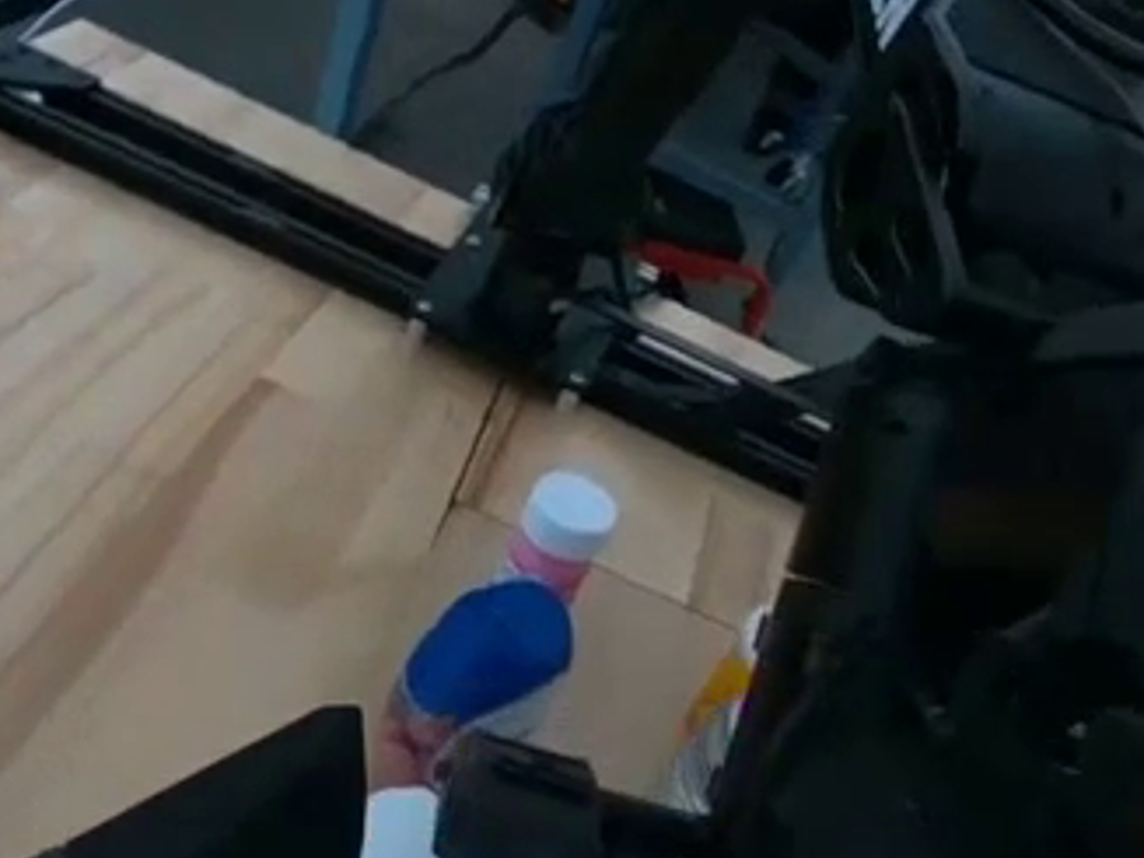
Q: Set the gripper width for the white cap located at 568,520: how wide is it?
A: Roughly 37 millimetres
